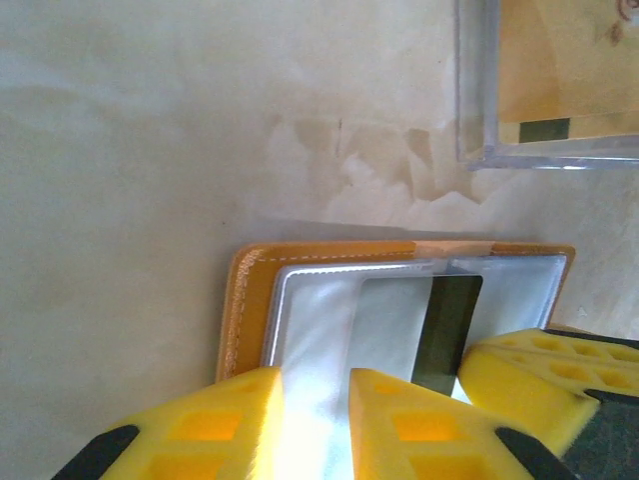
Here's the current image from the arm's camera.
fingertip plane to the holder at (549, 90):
0.046 m
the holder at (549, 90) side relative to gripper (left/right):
right
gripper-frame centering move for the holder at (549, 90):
right by 0.064 m / up by 0.063 m
